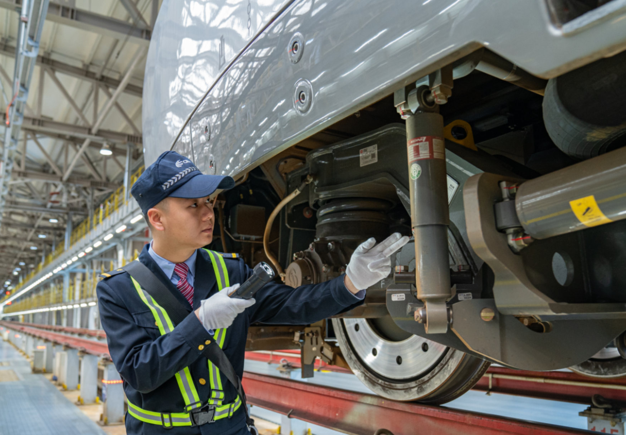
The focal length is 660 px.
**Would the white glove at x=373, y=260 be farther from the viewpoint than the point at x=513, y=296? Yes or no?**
Yes

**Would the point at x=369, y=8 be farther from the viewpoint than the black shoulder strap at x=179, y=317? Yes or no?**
No

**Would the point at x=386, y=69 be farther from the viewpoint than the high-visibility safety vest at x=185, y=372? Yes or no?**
No

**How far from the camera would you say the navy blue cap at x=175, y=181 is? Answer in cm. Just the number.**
179.3

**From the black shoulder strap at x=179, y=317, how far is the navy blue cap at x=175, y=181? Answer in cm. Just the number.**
36.6

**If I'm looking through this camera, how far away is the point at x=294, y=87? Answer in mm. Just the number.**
1746

